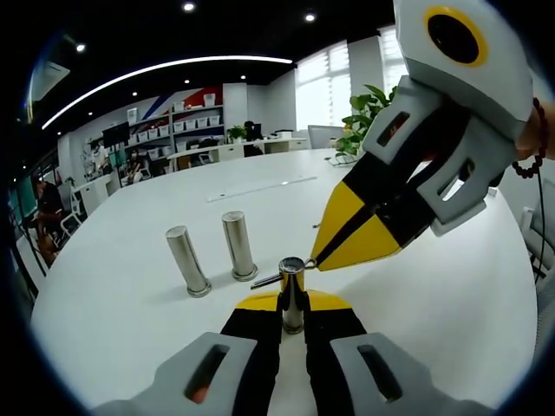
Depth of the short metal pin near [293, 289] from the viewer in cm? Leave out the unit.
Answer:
9.8
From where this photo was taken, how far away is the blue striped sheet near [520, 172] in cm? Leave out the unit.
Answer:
no blue striped sheet visible
